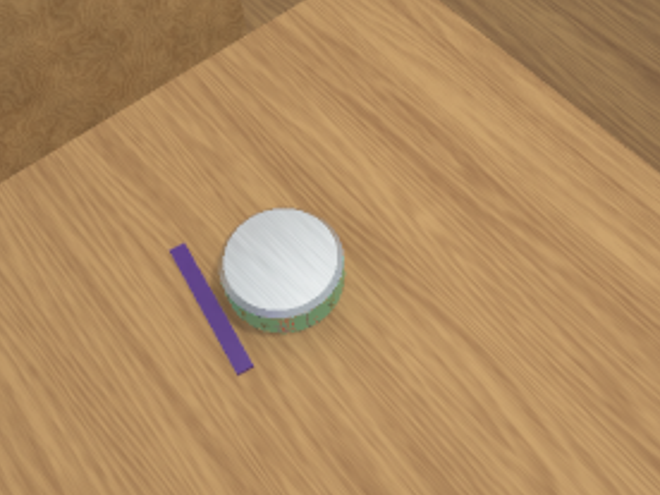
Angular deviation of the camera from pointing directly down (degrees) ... 28
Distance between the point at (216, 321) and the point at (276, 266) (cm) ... 6
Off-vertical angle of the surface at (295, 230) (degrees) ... 90
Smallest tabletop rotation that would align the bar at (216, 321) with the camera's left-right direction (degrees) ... 60
